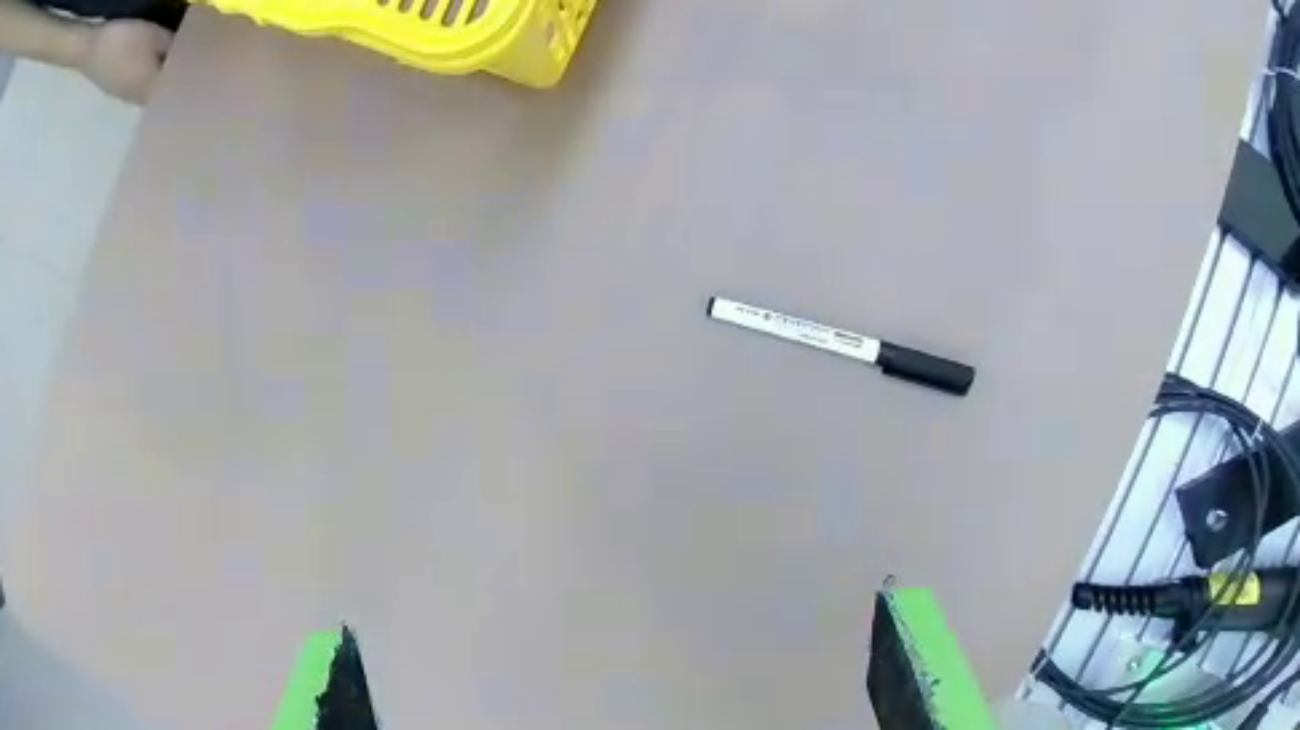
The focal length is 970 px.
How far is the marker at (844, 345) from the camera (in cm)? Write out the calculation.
Actual size ≈ 13.9 cm
Edges: (709, 305), (973, 383)
Apparent size = sqrt((973 - 709)^2 + (383 - 305)^2) = 275 px
Distance from the camera = focal length * actual size / apparent size = 970 * 13.9 / 275 = 49.0 cm
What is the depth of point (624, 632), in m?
0.49
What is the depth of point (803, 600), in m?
0.47
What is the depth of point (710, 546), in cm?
48.3
